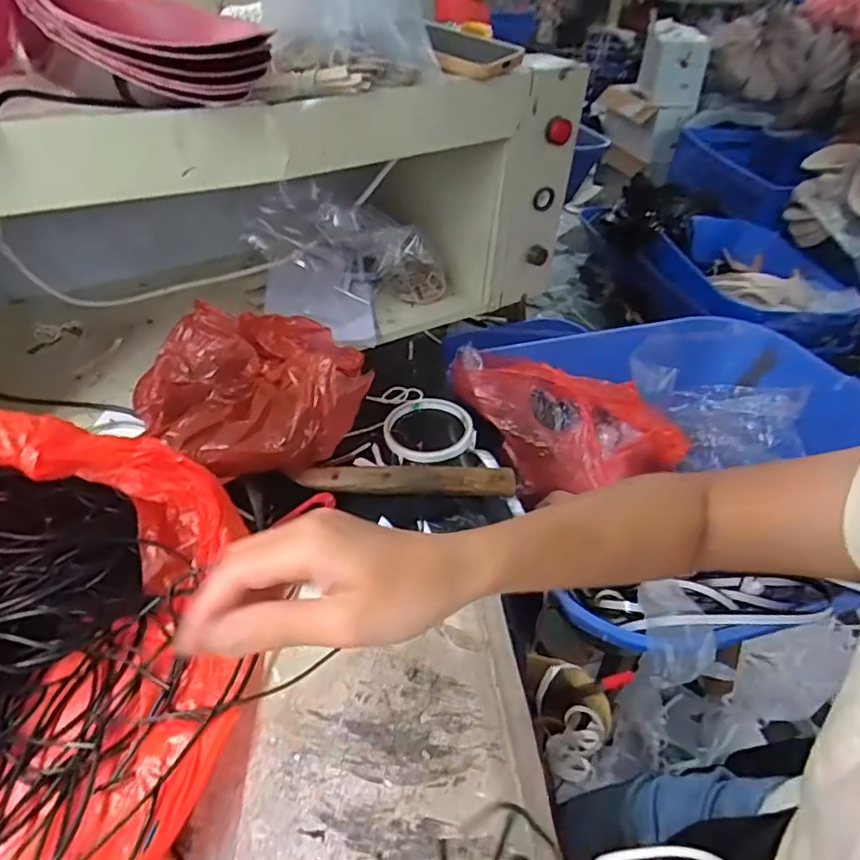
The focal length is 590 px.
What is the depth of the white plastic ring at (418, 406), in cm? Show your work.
Edge pixels: (382, 430), (476, 430)
Real span ~ 9.2 cm
Apparent span = 476 - 382 = 94 px
Distance = focal length * real span / apparent span = 590 * 9.2 / 94 = 57.7 cm
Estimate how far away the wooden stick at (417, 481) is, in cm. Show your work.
Edge pixels: (292, 477), (516, 483)
Real span ~ 19.4 cm
Apparent span = sqrt((516 - 292)**2 + (483 - 477)**2) = 224 px
Distance = focal length * real span / apparent span = 590 * 19.4 / 224 = 51.1 cm
